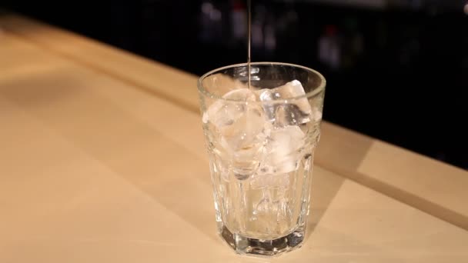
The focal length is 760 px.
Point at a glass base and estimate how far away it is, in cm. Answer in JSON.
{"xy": [262, 244], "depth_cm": 52.6}
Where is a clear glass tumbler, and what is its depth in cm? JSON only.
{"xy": [261, 151], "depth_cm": 51.0}
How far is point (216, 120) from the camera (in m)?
0.516
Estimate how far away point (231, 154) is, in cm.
51.6
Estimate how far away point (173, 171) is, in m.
0.648
